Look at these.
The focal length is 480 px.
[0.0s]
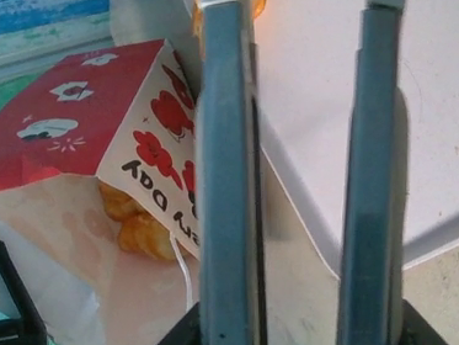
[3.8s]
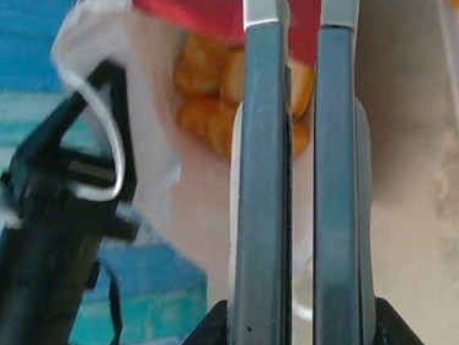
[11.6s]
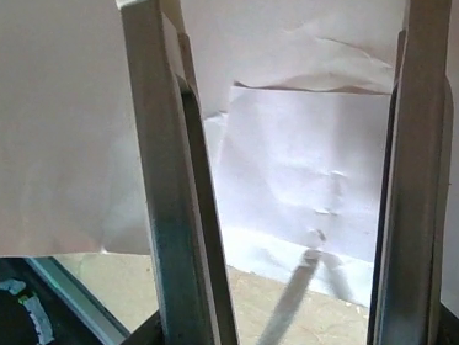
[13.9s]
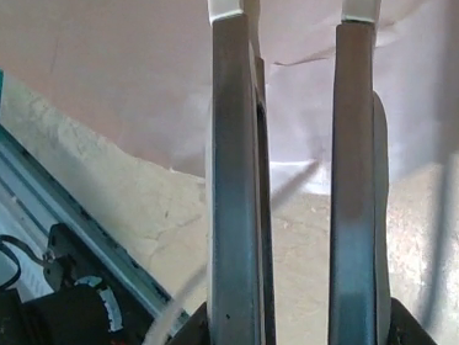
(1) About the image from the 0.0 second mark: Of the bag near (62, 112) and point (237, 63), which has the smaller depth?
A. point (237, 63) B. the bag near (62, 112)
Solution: A
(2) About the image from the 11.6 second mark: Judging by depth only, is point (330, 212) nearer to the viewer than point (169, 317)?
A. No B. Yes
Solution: A
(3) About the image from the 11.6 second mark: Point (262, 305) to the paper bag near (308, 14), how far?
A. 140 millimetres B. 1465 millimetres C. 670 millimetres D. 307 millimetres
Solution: A
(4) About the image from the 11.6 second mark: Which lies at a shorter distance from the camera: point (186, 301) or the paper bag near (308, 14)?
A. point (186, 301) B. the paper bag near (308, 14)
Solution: A
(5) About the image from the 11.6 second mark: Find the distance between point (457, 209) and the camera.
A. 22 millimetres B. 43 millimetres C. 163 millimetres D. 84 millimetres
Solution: C
